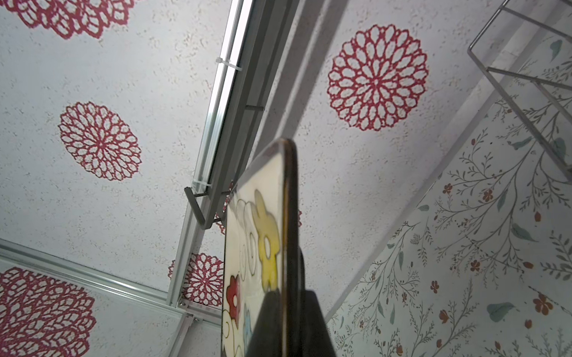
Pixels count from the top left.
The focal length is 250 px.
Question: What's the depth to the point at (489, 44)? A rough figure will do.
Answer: 39cm.

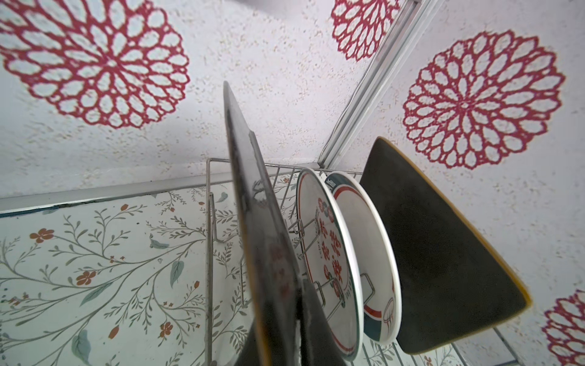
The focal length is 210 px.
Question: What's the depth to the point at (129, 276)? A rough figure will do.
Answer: 25cm.

